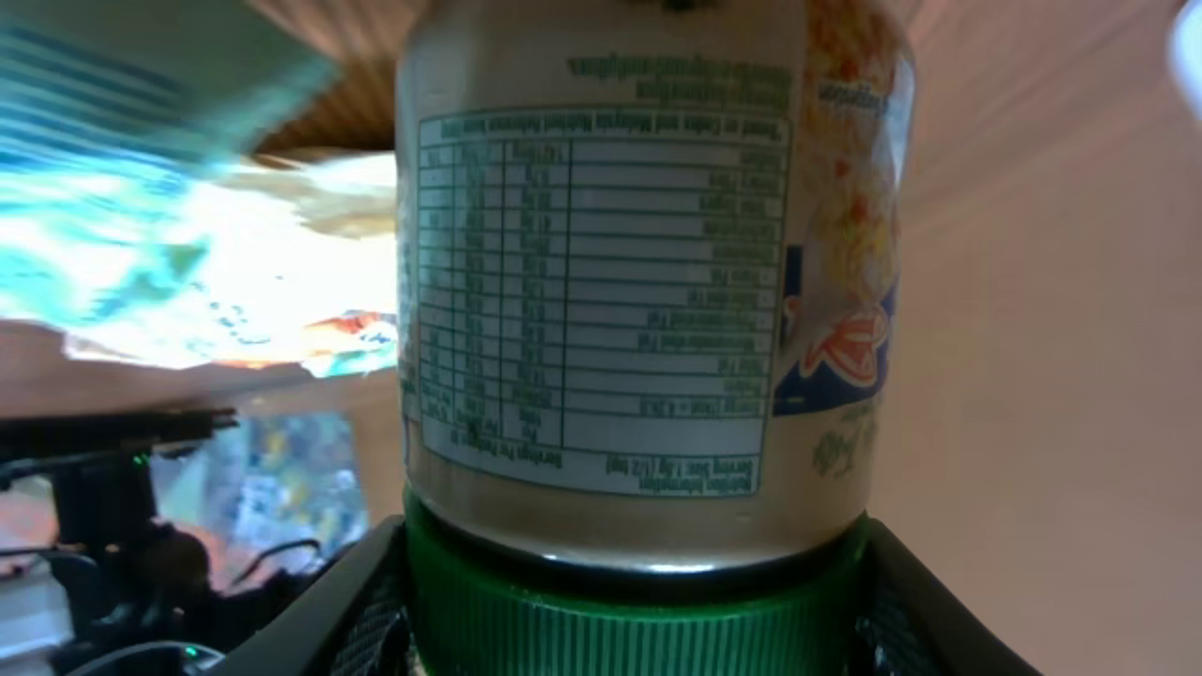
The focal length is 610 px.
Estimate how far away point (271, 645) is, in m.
0.063
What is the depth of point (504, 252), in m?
0.067
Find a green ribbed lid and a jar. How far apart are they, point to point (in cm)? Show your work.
Green ribbed lid: at (502, 626), depth ≈ 7.1 cm
Jar: at (652, 143), depth ≈ 6.2 cm
Gap across the image ≈ 5.6 cm
Depth gap = 7.1 - 6.2 = 0.9 cm
Total distance = √(gap across the image² + depth gap²) = √(5.6² + 0.9²) = 5.7 cm
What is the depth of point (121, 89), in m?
0.071
